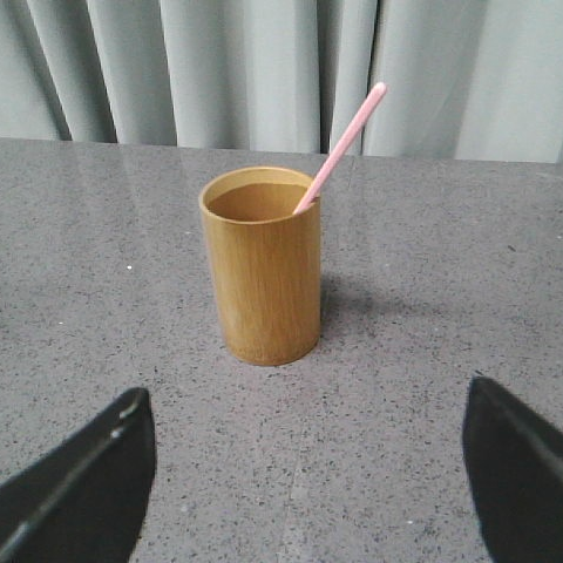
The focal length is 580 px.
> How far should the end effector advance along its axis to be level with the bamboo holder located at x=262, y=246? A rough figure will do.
0.25 meters
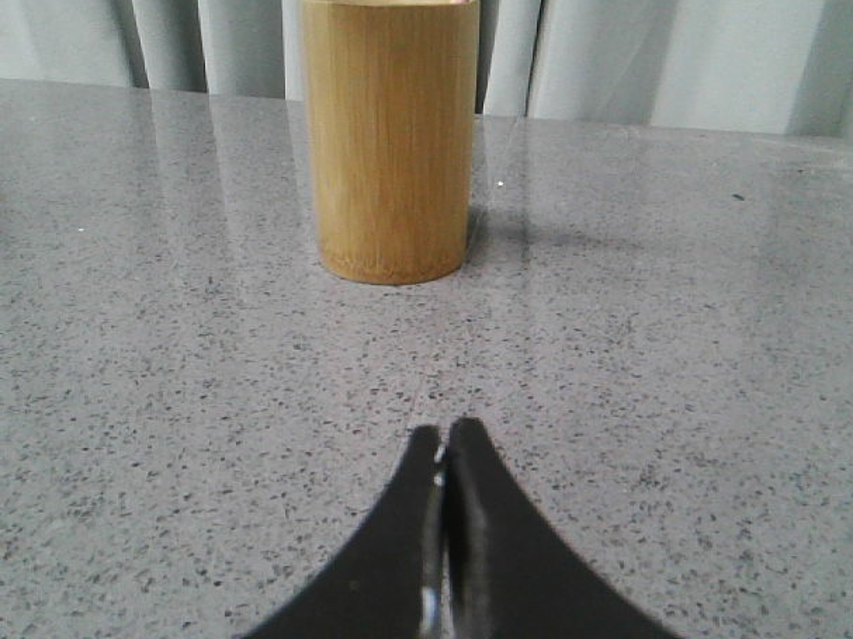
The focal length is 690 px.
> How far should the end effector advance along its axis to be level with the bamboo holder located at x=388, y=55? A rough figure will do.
0.20 meters
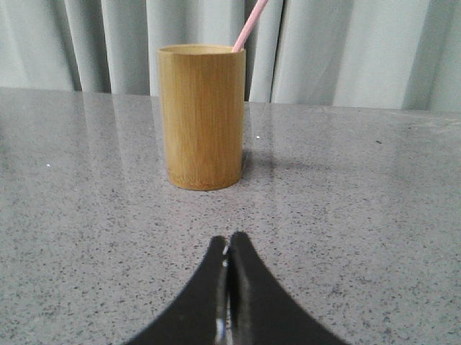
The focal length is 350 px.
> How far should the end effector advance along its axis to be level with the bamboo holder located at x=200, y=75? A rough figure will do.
0.21 meters
